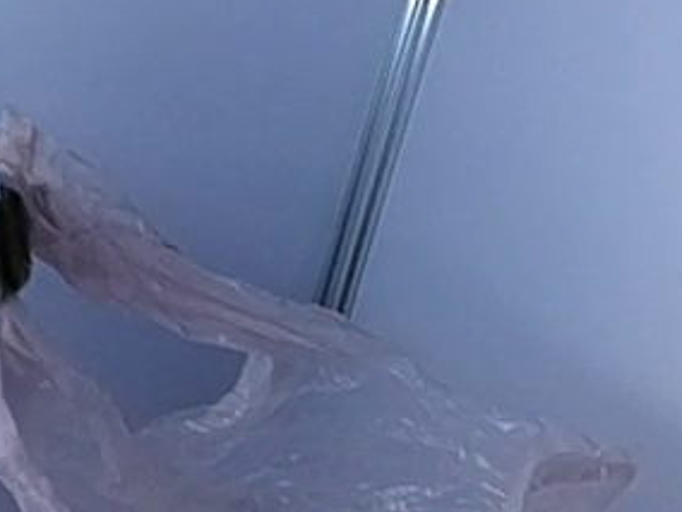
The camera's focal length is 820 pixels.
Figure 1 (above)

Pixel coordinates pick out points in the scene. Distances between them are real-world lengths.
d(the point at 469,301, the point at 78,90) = 39 cm.
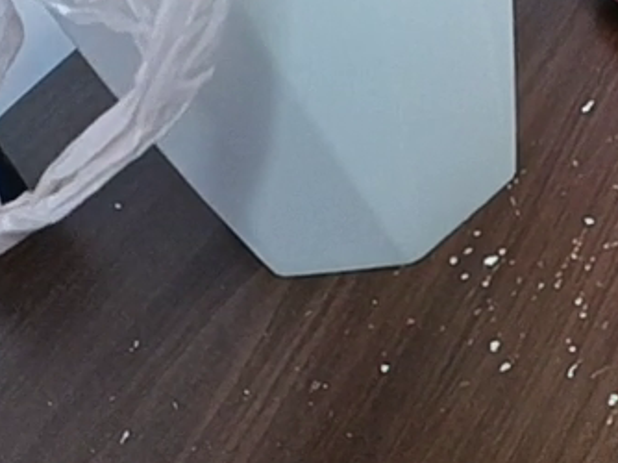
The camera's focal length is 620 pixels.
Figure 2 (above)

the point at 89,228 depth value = 37 cm.
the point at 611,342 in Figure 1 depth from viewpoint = 62 cm.
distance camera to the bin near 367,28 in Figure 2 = 19 cm.
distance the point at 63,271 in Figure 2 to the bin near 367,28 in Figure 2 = 24 cm.
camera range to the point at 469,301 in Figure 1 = 75 cm.
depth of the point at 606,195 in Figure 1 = 63 cm.
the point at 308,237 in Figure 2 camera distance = 25 cm.
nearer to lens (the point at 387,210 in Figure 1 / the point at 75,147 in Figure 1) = The point at 75,147 in Figure 1.
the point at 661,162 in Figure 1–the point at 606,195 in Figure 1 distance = 6 cm.
